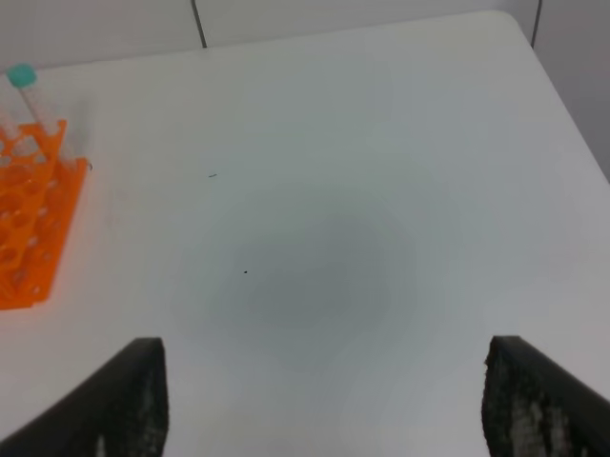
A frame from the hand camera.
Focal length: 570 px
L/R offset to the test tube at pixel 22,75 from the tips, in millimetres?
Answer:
Maybe 229 millimetres left.
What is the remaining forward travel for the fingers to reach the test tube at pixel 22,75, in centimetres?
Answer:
That'd be 38.2 centimetres.
